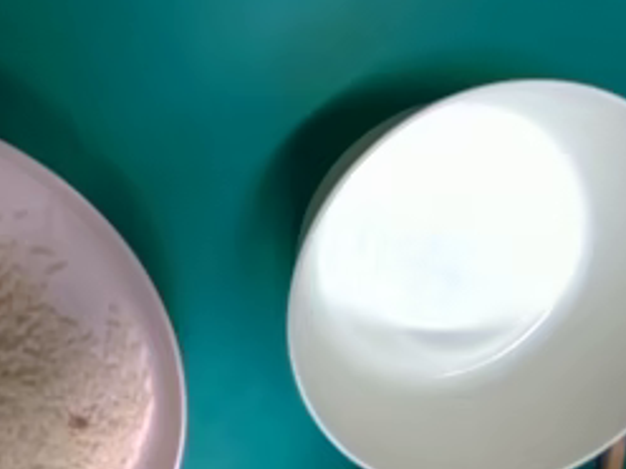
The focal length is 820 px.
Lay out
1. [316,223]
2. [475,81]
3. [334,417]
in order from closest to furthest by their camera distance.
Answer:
1. [316,223]
2. [334,417]
3. [475,81]

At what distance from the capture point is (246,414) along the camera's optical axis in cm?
27.3

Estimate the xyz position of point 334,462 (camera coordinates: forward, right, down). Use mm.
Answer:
(286, 7, 80)

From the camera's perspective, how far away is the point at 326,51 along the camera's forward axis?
0.24m

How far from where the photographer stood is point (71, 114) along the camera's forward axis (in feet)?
0.77

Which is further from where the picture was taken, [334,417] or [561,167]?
[561,167]

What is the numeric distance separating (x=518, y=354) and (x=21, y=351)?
0.16 metres

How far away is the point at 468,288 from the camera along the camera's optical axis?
0.890ft

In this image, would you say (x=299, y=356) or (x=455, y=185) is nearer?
(x=299, y=356)

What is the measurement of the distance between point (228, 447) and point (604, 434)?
11.9cm

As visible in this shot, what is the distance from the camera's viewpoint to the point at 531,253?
27.0 centimetres

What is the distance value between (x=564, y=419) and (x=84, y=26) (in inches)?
7.27

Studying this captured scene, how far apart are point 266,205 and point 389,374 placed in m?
0.07

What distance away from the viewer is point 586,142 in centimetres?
24.2

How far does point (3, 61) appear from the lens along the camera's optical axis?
22.5 centimetres

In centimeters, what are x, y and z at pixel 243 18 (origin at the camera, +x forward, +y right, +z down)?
(23.6, -2.0, -6.1)

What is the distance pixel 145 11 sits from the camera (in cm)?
22.9

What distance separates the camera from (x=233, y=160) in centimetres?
24.7

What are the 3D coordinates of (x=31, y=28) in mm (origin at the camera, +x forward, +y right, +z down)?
(224, -78, -57)

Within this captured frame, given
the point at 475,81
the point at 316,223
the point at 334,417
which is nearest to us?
the point at 316,223

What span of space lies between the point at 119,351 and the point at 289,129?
0.09 meters

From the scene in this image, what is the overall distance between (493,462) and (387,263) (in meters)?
0.07

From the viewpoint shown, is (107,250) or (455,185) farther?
(455,185)
